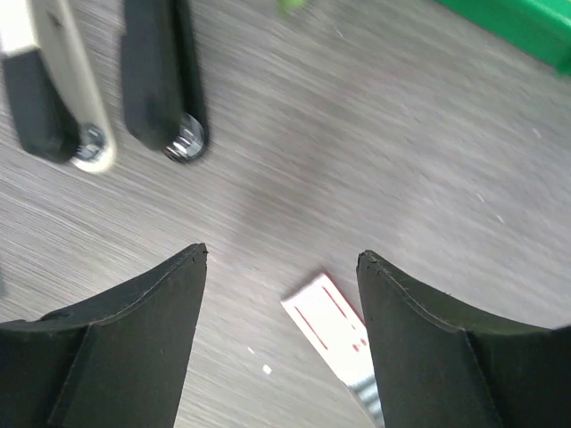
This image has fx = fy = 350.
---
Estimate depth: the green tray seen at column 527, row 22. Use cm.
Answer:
Approximately 20.7 centimeters.
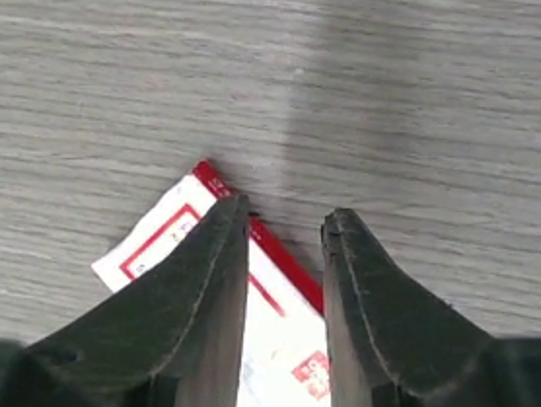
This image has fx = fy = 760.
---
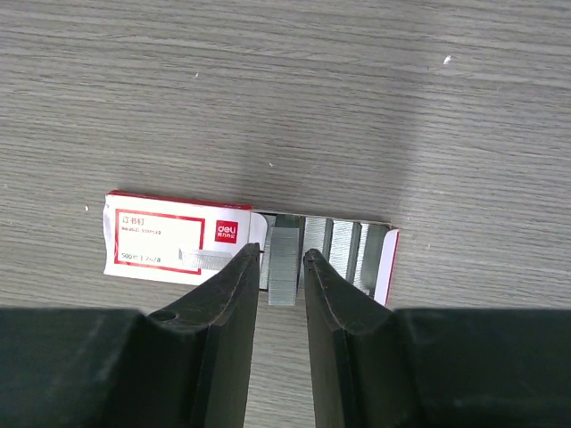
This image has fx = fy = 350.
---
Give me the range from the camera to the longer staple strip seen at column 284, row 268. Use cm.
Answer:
Approximately 15.6 centimeters.
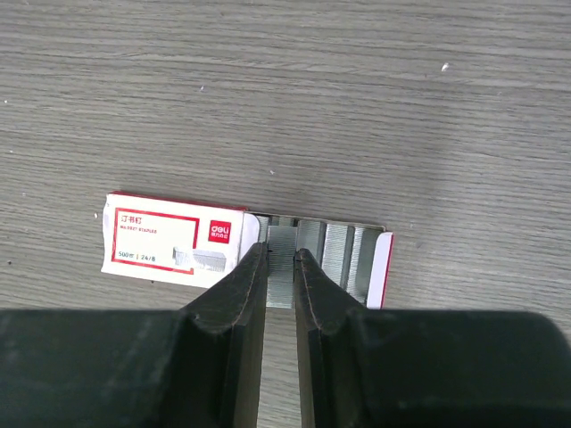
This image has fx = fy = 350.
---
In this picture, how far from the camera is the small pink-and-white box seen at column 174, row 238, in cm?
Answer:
Approximately 16.4 centimeters.
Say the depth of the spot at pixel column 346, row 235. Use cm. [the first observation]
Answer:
Approximately 25.4 centimeters.
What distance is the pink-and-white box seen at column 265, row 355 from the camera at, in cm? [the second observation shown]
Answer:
Approximately 19.3 centimeters.
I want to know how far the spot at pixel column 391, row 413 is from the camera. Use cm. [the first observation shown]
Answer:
Approximately 10.2 centimeters.
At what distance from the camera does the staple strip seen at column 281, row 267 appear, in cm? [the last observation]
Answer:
Approximately 16.1 centimeters.
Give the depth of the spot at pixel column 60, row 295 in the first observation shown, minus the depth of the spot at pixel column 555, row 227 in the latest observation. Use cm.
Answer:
11.7 centimeters.
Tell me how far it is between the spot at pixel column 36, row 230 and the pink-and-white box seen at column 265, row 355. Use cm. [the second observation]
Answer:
Approximately 7.3 centimeters.
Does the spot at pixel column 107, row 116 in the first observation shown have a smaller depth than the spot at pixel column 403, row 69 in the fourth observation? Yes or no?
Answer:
No.
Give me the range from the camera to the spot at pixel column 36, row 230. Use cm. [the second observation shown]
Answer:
Approximately 21.4 centimeters.
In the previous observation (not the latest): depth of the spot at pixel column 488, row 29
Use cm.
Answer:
Approximately 15.1 centimeters.
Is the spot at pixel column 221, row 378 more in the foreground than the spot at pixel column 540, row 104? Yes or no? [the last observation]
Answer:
Yes.
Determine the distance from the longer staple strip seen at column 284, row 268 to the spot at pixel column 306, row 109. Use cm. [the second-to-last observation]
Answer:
Approximately 7.3 centimeters.
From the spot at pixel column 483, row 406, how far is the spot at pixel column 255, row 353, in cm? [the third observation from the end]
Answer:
Approximately 15.7 centimeters.
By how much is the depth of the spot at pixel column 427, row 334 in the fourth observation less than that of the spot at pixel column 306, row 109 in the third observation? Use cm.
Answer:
12.7 centimeters.
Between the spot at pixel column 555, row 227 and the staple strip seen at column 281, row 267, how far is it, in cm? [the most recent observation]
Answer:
Approximately 12.4 centimeters.
